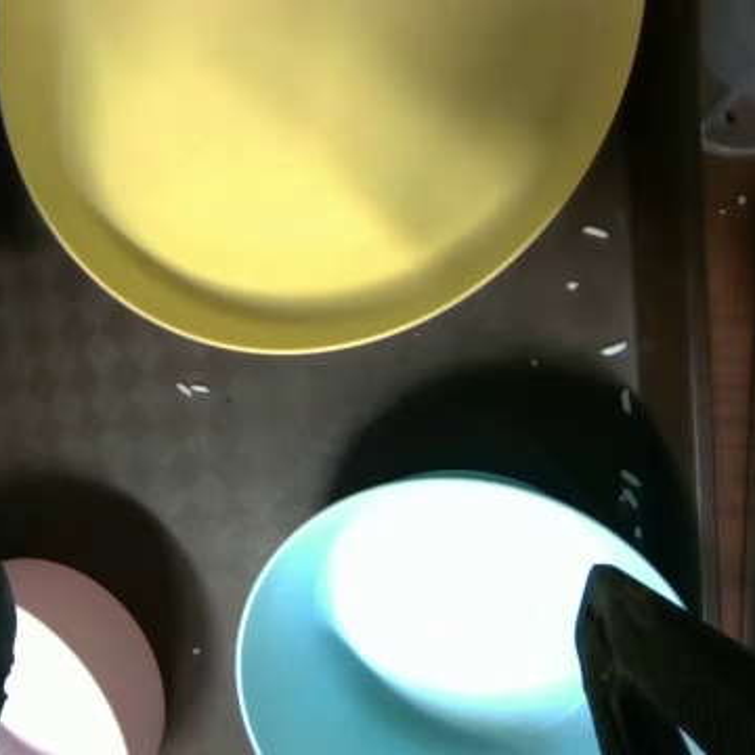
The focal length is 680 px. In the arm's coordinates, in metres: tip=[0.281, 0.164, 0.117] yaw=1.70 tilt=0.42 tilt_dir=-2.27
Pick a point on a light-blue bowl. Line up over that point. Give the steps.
Light-blue bowl: pixel (487, 552)
Going straight down, the gripper lands at: (402, 441)
Error right in the picture: about 0.027 m
Error up in the picture: about -0.034 m
Picture right, in the arm's axes = (cos(yaw), sin(yaw)) = (cos(1.70), sin(1.70)) = (-0.129, 0.992)
Picture up, in the arm's axes = (-sin(yaw), cos(yaw)) = (-0.992, -0.129)
Move = error right * picture right + error up * picture up = 0.027 * (-0.129, 0.992) + (-0.034) * (-0.992, -0.129) = (0.030, 0.031) m
Goal = tip + move = (0.281, 0.164) + (0.030, 0.031) = (0.311, 0.195) m
Distance to move = sqrt(0.030^2 + 0.031^2) = 0.043 m
Lined up before the move (within 0.02 m)? 0.043 >= 0.02, so no
